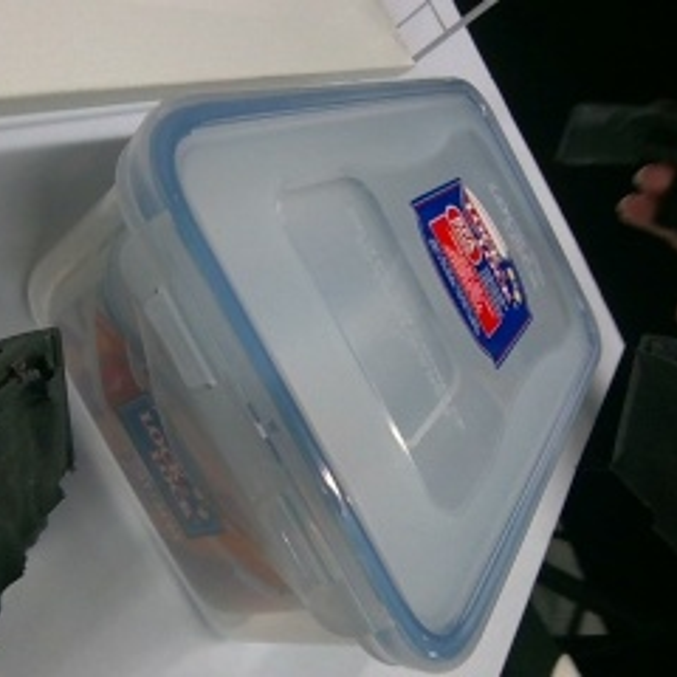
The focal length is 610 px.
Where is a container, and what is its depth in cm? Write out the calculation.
Location: (311, 297)
Edges: (198, 96), (487, 617)
Apparent span = √((487 - 198)² + (617 - 96)²) = 596 px
Actual span ≈ 12.5 cm
Distance from the camera = focal length × actual span / apparent span = 610 × 12.5 / 596 = 12.8 cm
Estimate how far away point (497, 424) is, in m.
0.17
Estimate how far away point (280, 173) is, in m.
0.13
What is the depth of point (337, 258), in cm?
13.7
